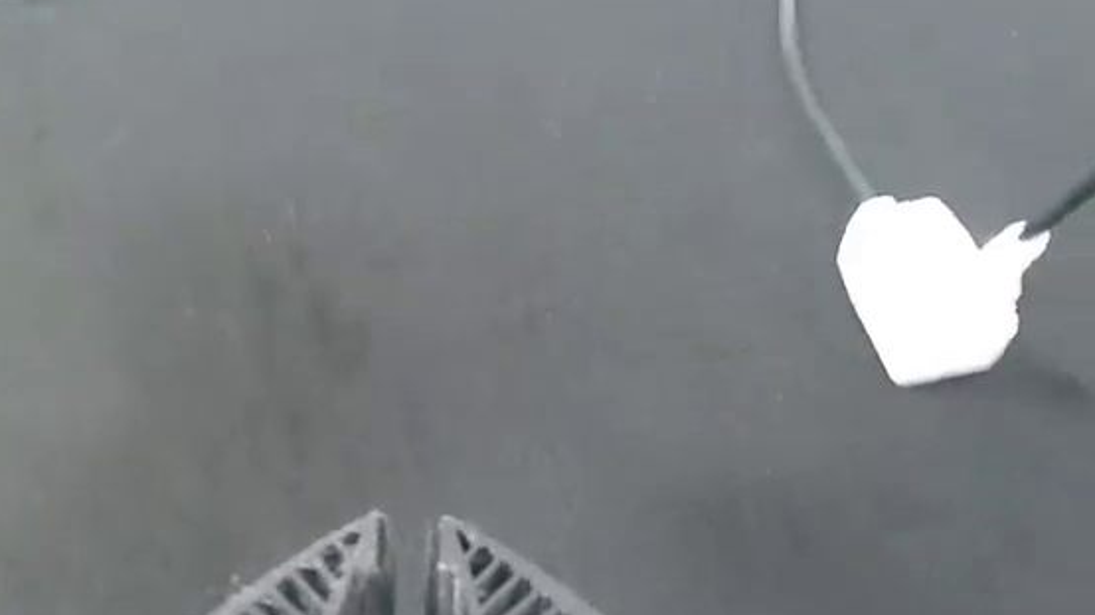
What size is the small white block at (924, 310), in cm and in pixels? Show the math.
Physical size ≈ 4.7 cm
Endpoints: (903, 386), (952, 213)
Apparent size = √((952 − 903)² + (386 − 213)²) = 180 px
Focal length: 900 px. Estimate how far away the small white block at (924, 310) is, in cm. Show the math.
Depth = focal length × physical size / apparent size = 900 × 4.7 / 180 = 23.5 cm
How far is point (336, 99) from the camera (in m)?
0.326
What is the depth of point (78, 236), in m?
0.311
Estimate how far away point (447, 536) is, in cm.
12.9
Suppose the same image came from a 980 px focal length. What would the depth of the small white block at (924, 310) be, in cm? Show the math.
Depth = focal length × physical size / apparent size = 980 × 4.7 / 180 = 25.6 cm
